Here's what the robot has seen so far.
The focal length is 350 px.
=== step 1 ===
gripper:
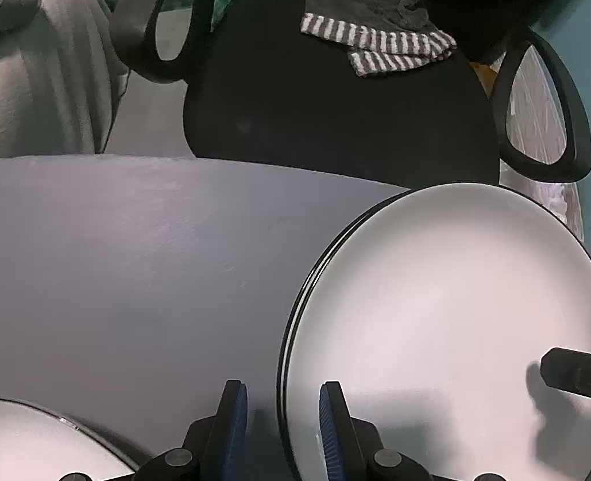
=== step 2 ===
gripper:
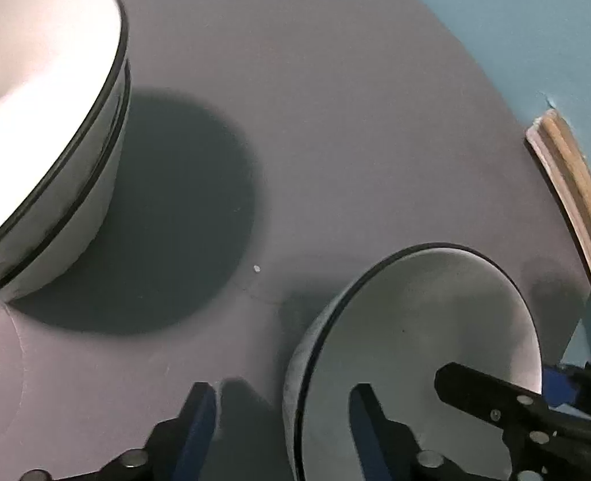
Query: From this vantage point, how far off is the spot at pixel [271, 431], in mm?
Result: 107 mm
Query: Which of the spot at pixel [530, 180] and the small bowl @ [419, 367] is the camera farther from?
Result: The spot at pixel [530, 180]
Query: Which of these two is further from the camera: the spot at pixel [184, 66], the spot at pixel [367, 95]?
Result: The spot at pixel [367, 95]
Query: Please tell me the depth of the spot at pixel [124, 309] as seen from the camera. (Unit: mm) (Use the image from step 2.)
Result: 104 mm
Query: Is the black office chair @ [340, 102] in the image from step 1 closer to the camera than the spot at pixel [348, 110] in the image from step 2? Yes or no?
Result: No
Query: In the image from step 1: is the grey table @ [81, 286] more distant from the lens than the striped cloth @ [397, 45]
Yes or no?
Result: No
